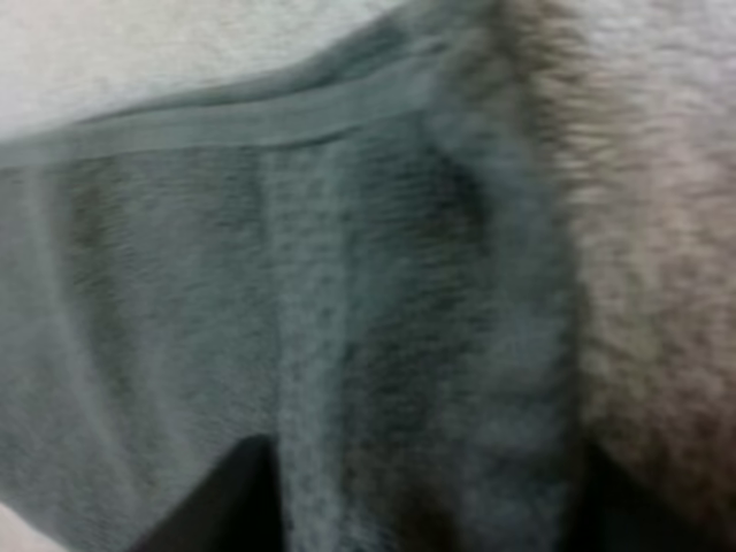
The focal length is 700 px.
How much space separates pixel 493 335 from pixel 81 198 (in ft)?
0.411

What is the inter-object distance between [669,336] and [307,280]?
2.53 inches

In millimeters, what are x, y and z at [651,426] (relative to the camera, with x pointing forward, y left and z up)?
(101, -39, -20)

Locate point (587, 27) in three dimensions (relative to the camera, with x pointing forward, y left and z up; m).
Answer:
(0.093, -0.028, 0.034)

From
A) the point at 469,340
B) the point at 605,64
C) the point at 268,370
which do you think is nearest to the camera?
the point at 605,64

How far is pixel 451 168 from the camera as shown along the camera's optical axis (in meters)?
0.110

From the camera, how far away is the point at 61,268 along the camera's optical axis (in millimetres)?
198

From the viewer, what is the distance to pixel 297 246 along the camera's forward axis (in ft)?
0.437

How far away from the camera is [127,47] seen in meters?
0.167

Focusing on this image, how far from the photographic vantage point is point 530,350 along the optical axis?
0.107 m

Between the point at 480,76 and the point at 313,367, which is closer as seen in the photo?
the point at 480,76

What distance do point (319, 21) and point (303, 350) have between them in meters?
0.060

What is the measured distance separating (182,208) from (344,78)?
0.056 metres

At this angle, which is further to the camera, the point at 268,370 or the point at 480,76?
the point at 268,370

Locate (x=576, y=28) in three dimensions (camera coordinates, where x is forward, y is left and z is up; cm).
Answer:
(9.4, -2.7, 3.4)

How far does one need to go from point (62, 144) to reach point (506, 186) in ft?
0.439

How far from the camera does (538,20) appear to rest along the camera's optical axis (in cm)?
9.8

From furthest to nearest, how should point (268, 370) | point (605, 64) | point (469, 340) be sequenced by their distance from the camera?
point (268, 370)
point (469, 340)
point (605, 64)

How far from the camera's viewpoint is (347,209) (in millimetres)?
123

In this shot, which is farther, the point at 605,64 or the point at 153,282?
the point at 153,282

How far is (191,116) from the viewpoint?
154mm

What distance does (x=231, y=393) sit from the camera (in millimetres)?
162

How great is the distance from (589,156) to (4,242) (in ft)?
0.609
